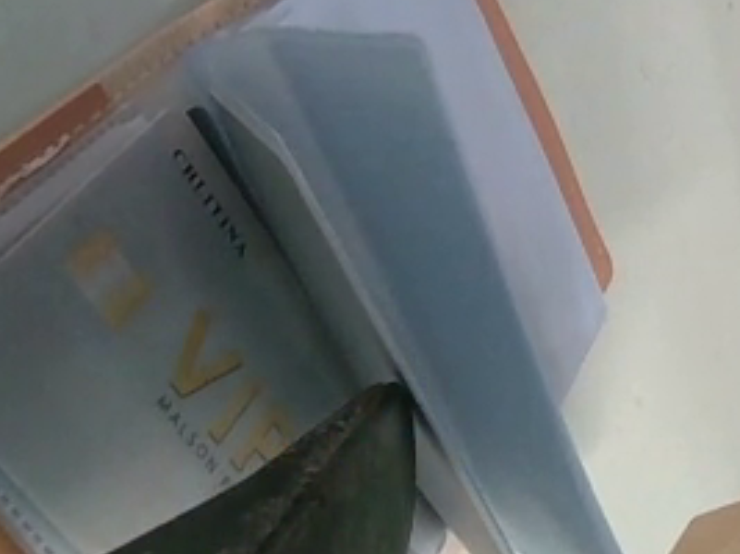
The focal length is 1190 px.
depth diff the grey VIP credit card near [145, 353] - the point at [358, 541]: 0.053m
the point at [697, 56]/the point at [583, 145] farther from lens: The point at [697, 56]
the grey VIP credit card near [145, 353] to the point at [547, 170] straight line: 0.106m
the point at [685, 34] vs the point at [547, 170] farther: The point at [685, 34]
